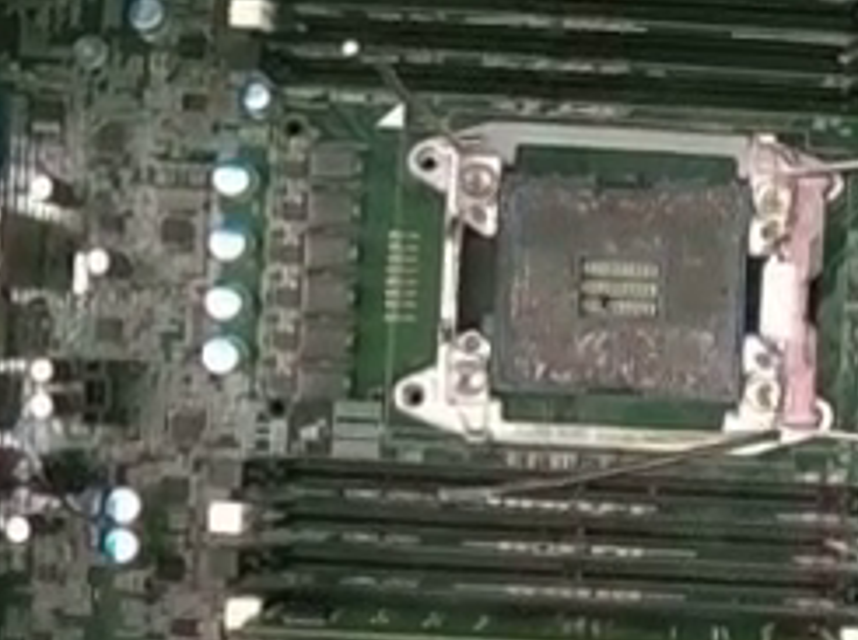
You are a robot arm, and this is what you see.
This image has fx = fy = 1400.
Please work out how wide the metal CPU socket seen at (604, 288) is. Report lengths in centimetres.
Around 5.7 cm.

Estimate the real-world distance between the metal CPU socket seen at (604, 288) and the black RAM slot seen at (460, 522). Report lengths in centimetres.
Around 6.4 cm.

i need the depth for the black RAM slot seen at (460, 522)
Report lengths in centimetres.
Around 32.6 cm.

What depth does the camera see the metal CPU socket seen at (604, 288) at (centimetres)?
Around 32.8 cm.

